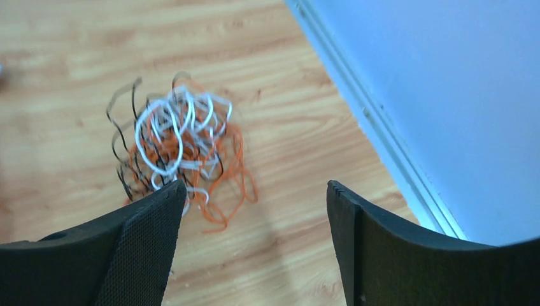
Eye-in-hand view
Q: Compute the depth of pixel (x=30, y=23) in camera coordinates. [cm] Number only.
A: 34.1
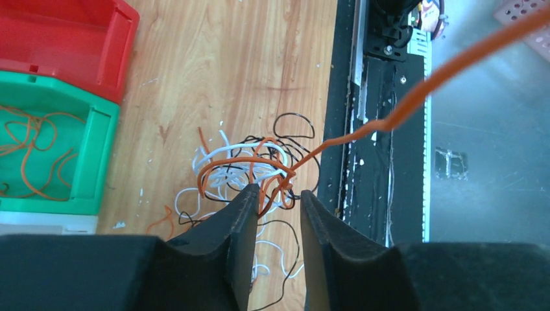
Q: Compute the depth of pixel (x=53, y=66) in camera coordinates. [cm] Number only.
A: 32.8
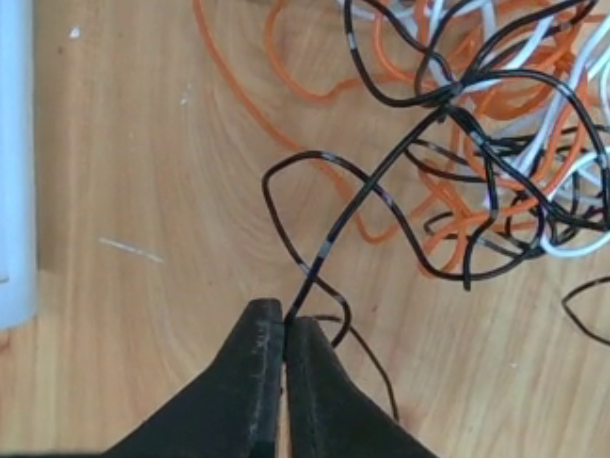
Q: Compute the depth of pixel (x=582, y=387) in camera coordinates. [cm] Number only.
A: 25.4
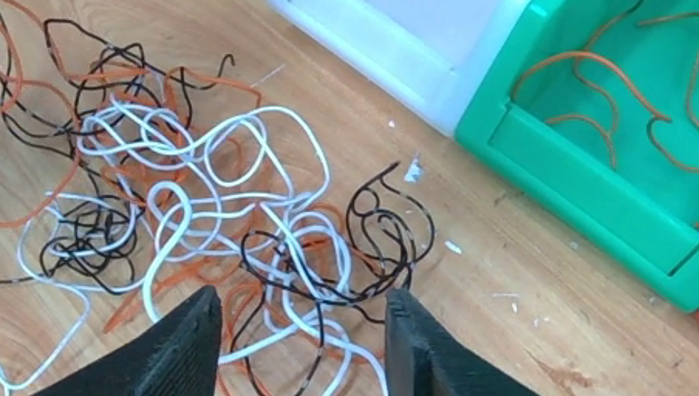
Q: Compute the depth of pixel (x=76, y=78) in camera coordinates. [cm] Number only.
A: 36.0
